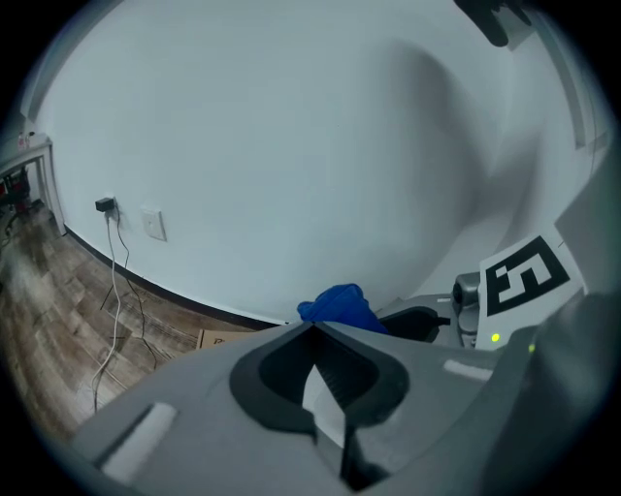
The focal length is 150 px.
Operator: Verify: point (390, 201) has smaller depth from the camera than point (244, 133).
Robot: no
Operator: For this image, determine the depth of point (277, 232). (Unit: meters)
Robot: 0.317 m
Operator: From where this photo was taken, how far away is point (332, 368)? (Unit: meters)
Robot: 0.081 m
Operator: distance from camera to point (216, 317)? (Unit: meters)
Robot: 0.480 m
Operator: What distance separates point (375, 169) from the camera? (Unit: meters)
Robot: 0.248 m
Operator: Need depth of point (425, 134) from the camera. (Unit: meters)
Robot: 0.202 m
Operator: How far from point (277, 232) is point (375, 169)? (Unit: meters)
Robot: 0.241 m
Operator: how far apart point (332, 368) and point (244, 133)
(Unit: meters)
Robot: 0.348 m
